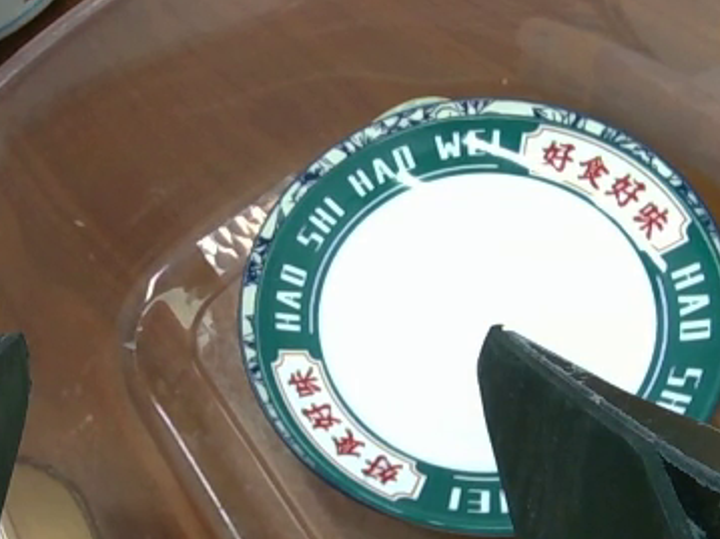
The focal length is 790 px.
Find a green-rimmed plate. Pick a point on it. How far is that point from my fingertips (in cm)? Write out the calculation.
Where the fingertips would meet: at (251, 348), depth: about 14.9 cm
Green-rimmed plate: at (458, 219), depth: about 38.1 cm
Forward = object depth - fingertip depth = 38.1 - 14.9 = 23.2 cm
Right of the fingertips: about 9.8 cm
Down from the fingertips: about -3.4 cm
Distance = sqrt(forward^2 + right^2 + down^2) = sqrt(23.2^2 + 9.8^2 + (-3.4)^2) = 25.4 cm
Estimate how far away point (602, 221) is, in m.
0.356
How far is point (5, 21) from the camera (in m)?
0.631
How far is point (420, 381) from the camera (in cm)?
35.0
